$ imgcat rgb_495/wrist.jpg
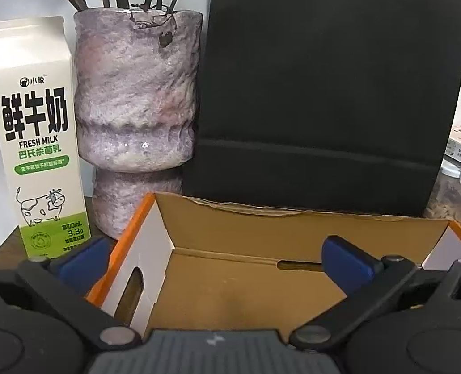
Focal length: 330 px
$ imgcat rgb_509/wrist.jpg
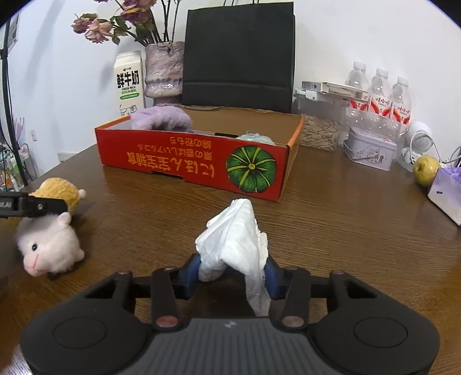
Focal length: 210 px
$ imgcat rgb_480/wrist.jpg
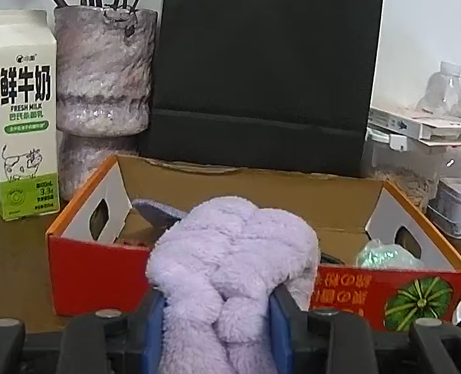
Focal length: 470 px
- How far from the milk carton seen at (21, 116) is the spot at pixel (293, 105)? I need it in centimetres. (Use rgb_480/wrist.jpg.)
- 30.4 centimetres.
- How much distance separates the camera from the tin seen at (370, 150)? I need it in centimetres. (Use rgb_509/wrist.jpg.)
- 35.8 centimetres.
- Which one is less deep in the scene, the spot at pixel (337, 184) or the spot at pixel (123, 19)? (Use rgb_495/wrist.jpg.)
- The spot at pixel (123, 19).
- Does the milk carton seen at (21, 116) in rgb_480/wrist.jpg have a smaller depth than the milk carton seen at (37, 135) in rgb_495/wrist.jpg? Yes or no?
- No.
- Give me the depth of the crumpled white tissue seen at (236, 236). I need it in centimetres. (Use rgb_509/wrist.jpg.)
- 11.6 centimetres.
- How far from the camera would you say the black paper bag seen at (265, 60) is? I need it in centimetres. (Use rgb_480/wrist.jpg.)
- 51.7 centimetres.
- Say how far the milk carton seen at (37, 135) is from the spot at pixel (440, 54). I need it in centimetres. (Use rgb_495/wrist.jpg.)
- 37.0 centimetres.
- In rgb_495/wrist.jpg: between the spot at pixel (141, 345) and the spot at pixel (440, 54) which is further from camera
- The spot at pixel (440, 54).
